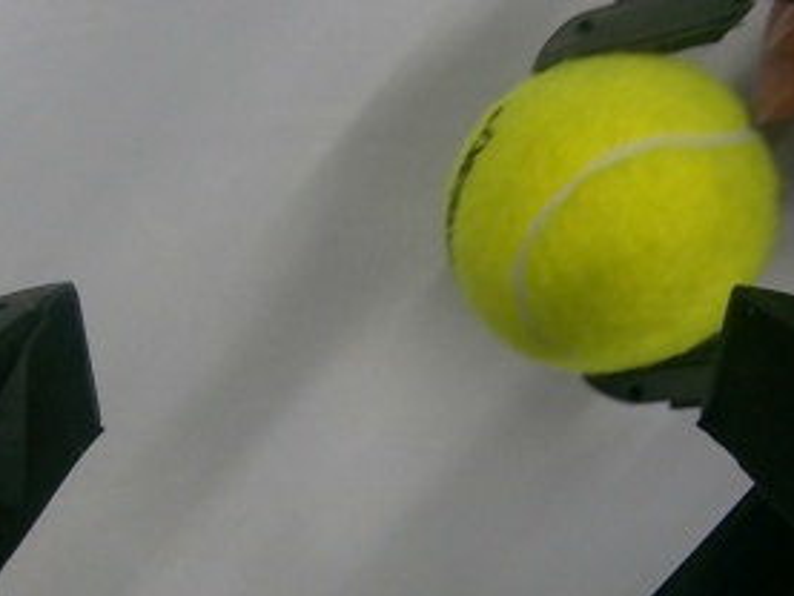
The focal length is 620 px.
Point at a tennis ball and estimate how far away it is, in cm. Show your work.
Pixel: (611, 222)
Edge pixels: (448, 214), (775, 214)
Span in pixels = 775 − 448 = 327 px
Real span ≈ 6.1 cm
Distance from the camera = focal length × real span ÷ span in pixels = 620 × 6.1 ÷ 327 = 11.6 cm
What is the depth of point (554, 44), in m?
0.127
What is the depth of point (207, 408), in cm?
20.1
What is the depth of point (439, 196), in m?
0.194
